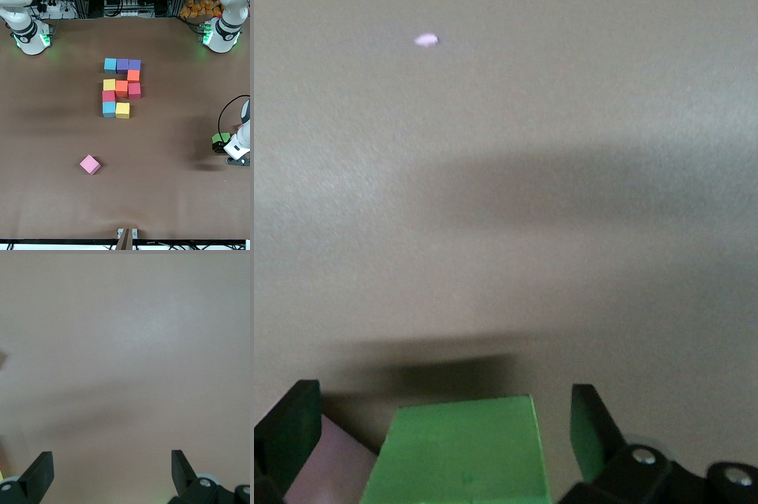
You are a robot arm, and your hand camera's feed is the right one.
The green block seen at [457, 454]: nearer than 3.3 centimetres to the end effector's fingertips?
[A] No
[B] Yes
B
